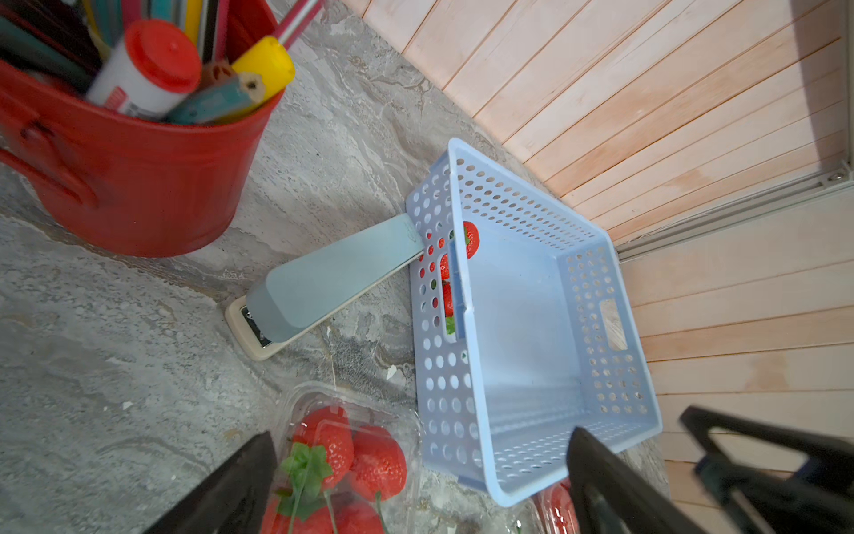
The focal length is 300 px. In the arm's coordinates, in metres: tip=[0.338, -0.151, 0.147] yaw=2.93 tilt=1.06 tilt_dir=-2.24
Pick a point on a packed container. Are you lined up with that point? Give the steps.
Packed container: at (316, 397)
Where the gripper would land if lowered straight down: (310, 434)
Error right in the image ≈ 0.014 m
Error up in the image ≈ 0.020 m
Image right, in the arm's axes = (cos(yaw), sin(yaw)) = (cos(2.93), sin(2.93)) = (-0.978, 0.210)
Image up, in the arm's axes = (-sin(yaw), cos(yaw)) = (-0.210, -0.978)
Move = error right × image right + error up × image up = 0.014 × (-0.978, 0.210) + 0.020 × (-0.210, -0.978) = (-0.018, -0.017) m
Target = tip + move = (0.338, -0.151) + (-0.018, -0.017) = (0.320, -0.168) m
Length of the move = √((-0.018)² + (-0.017)²) = 0.025 m
Lined up (within 0.02 m)? 0.025 ≥ 0.02, so no
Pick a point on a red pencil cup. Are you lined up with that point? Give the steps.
Red pencil cup: at (140, 184)
Where the gripper would land if lowered straight down: (310, 434)
Error right in the image ≈ -0.093 m
Error up in the image ≈ 0.082 m
Image right, in the arm's axes = (cos(yaw), sin(yaw)) = (cos(2.93), sin(2.93)) = (-0.978, 0.210)
Image up, in the arm's axes = (-sin(yaw), cos(yaw)) = (-0.210, -0.978)
Move = error right × image right + error up × image up = -0.093 × (-0.978, 0.210) + 0.082 × (-0.210, -0.978) = (0.074, -0.100) m
Target = tip + move = (0.338, -0.151) + (0.074, -0.100) = (0.412, -0.251) m
Length of the move = √(0.074² + (-0.100)²) = 0.124 m
Lined up (within 0.02 m)? 0.124 ≥ 0.02, so no
